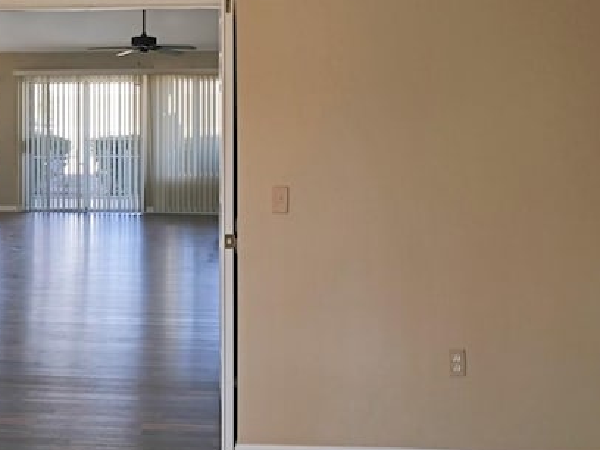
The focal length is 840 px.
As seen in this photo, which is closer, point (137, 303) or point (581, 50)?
point (581, 50)

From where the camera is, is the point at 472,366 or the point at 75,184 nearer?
the point at 472,366

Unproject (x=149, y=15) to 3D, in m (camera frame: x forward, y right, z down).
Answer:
(10.01, -1.81, -2.52)

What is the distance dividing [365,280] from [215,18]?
7.36 meters

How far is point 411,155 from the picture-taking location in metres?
3.27

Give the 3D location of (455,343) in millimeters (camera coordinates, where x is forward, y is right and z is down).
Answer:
(3299, 600, 460)

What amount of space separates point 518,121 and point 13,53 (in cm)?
1245

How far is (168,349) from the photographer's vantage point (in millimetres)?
5148

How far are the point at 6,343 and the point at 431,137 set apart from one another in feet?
10.6

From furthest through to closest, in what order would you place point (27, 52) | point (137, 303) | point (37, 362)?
point (27, 52) > point (137, 303) > point (37, 362)

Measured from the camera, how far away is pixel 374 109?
3.27 m

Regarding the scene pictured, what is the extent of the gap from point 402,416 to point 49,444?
4.85 ft

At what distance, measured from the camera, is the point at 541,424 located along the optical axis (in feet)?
10.9

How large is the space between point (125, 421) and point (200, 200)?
10558mm

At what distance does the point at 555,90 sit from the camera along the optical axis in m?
3.26

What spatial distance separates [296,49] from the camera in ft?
10.7

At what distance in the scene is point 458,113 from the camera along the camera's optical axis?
10.7ft

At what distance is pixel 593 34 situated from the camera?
10.7ft

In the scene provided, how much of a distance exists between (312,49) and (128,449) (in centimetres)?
179

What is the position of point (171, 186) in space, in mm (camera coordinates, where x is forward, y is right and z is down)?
(14267, -2206, -669)

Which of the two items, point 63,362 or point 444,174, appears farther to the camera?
point 63,362

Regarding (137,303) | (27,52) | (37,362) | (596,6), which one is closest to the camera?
(596,6)

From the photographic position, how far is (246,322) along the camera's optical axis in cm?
329
